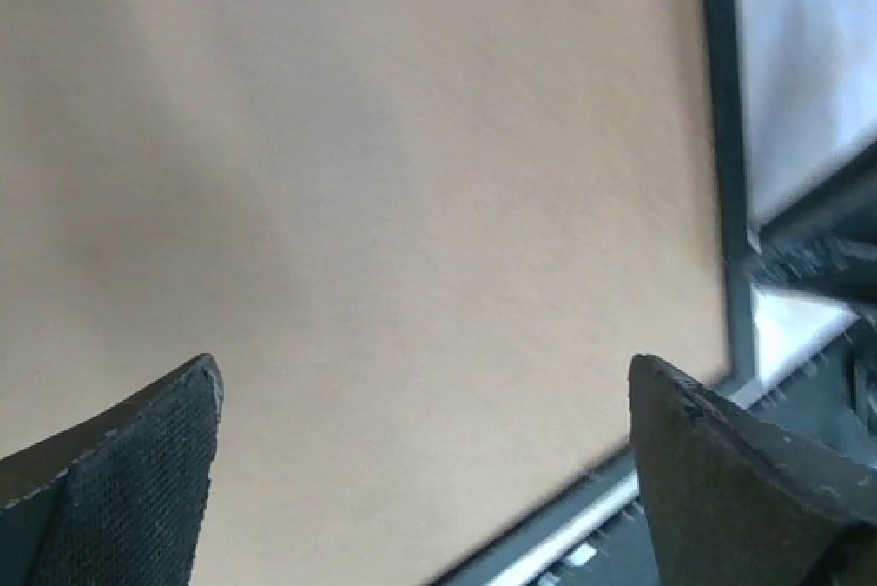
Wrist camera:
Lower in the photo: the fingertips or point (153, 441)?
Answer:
point (153, 441)
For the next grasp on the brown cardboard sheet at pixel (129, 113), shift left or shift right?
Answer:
left
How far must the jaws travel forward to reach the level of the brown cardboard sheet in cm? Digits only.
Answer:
6.5
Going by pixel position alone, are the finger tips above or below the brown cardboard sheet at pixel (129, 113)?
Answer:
below
